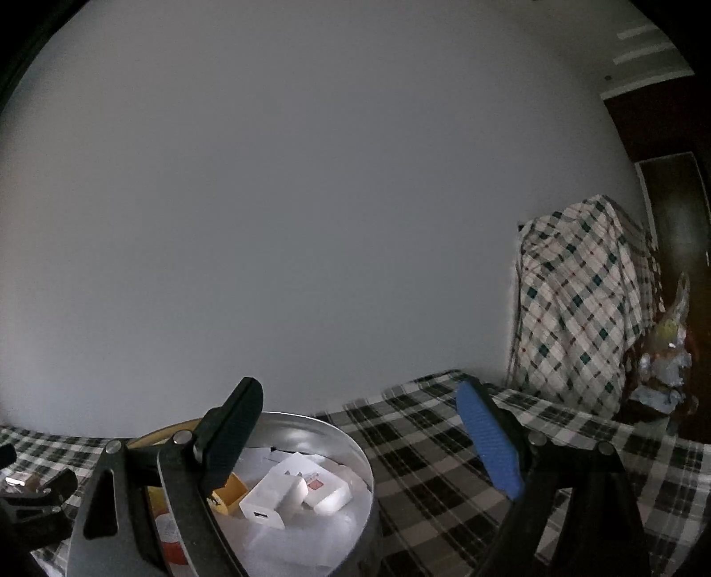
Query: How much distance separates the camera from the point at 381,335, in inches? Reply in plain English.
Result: The z-distance from the camera to the point at 381,335 is 17.5 inches.
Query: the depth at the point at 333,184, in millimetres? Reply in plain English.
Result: Along the camera's viewing axis, the point at 333,184 is 400 millimetres out.
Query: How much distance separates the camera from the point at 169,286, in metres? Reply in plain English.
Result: The point at 169,286 sits 0.325 metres from the camera.
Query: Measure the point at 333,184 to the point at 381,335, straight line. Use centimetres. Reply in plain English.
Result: The Euclidean distance from the point at 333,184 to the point at 381,335 measures 25.5 centimetres.
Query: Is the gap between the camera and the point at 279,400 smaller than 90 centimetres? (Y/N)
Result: Y
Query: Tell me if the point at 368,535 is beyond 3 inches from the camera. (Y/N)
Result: Y
